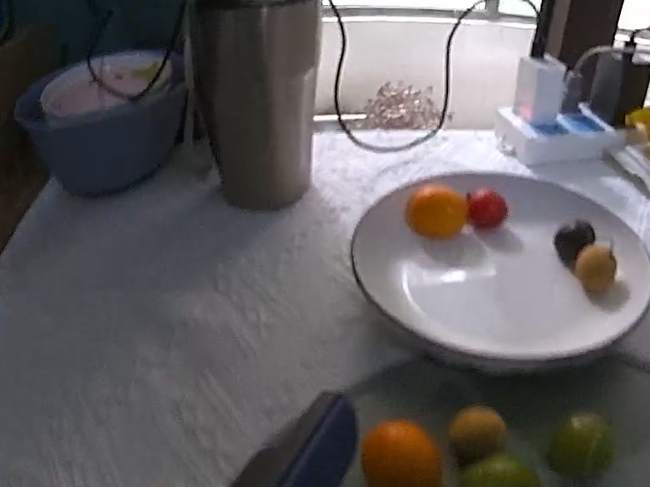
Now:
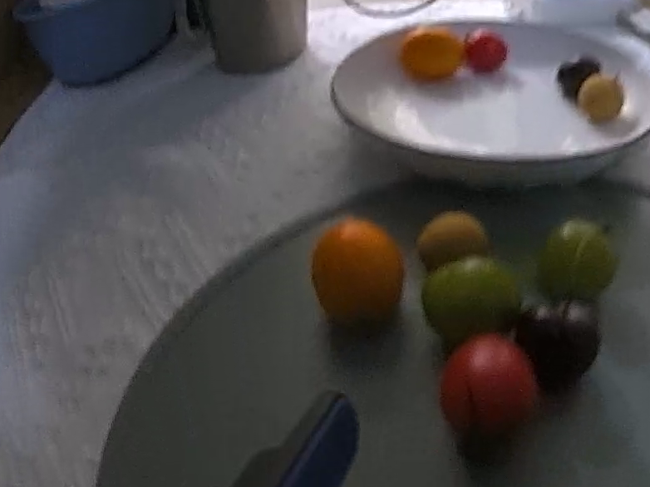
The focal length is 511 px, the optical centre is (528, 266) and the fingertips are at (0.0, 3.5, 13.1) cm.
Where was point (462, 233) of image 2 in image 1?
[488, 429]
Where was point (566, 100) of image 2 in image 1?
[564, 266]
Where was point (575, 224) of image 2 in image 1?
[585, 418]
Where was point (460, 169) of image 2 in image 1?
[480, 361]
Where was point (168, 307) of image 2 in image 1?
[219, 477]
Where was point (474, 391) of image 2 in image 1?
out of view
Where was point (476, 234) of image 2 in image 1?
[499, 427]
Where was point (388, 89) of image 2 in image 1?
[401, 257]
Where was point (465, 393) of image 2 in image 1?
out of view
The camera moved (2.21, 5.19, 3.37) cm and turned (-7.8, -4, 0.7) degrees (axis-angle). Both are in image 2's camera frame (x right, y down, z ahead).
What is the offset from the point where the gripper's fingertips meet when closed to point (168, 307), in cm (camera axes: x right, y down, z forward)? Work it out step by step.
Match in image 1: (219, 477)
Lens distortion: significant, but it mostly cancels in the depth
With the camera's turn undone = (219, 477) rotated by (7.8, 4, -0.7) degrees = (280, 397)
Disparity in x = 280 − 168 = 112 px
Pixels from centre = 280 − 528 = -248 px
Depth = (focal length × move right − pixels from centre × move ahead) / disparity = (511 × 2.21 − (-248) × 3.37) / 112 = (1129.31 − (-835.76)) / 112 = 1965.07 / 112 = 17.5 cm
Right of the camera ≈ -15.1 cm
Down from the camera ≈ 1.7 cm
From the fingertips = (right, down, depth) − fingertips = (-15.1, 1.7, 17.5) − (0.0, 3.5, 13.1) = (-15.1, -1.8, 4.4) cm
Is that point where the fingertips would close? no
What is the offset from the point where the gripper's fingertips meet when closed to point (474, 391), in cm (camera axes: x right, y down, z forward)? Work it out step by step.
Match in image 1: out of view, so can't triangulate
Depth by eye ≈ 13.2 cm
Right of the camera = (x − centre x) × depth / focal length = (474 − 528) × 13.2 / 511 = -1.4 cm
Down from the camera = (y − centre y) × depth / focal length = (391 − 266) × 13.2 / 511 = 3.2 cm
From the fingertips = (right, down, depth) − fingertips = (-1.4, 3.2, 13.2) − (0.0, 3.5, 13.1) = (-1.4, -0.3, 0.1) cm
Is that point where the fingertips would close? yes
